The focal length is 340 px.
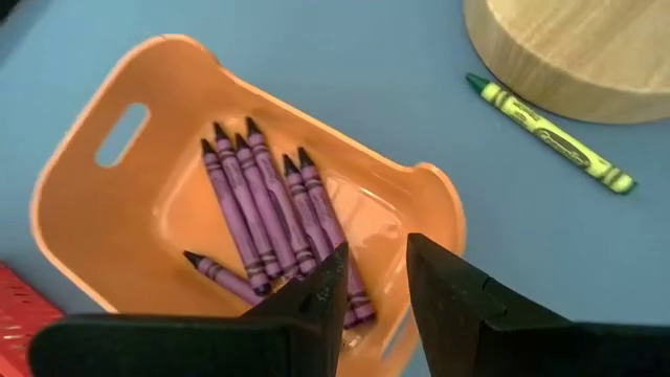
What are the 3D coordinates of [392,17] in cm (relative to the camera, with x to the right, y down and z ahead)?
(3.1, -10.0, 19.3)

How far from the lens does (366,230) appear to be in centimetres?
17.2

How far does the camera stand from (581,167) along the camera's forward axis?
6.32 inches

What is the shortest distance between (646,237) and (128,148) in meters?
0.25

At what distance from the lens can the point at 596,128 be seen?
165 millimetres

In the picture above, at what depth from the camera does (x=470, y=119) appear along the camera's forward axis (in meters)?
0.17

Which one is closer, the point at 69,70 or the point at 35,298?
the point at 35,298

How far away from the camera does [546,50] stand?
0.473 feet

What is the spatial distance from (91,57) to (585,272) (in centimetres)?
31.1

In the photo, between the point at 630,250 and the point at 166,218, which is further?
the point at 166,218

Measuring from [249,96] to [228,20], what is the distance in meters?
0.08

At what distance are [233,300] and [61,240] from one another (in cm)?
7.9

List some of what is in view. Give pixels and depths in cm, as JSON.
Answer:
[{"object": "orange tray", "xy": [126, 199], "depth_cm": 17.5}, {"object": "yellow-green crayon", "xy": [550, 134], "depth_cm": 16.2}]

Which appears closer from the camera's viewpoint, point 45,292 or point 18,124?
point 45,292

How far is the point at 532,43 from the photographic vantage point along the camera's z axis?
0.478ft

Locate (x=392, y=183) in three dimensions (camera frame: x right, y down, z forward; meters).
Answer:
(0.025, -0.004, 0.158)

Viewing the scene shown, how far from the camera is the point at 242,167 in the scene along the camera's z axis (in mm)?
177

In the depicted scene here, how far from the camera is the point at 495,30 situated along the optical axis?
155 millimetres
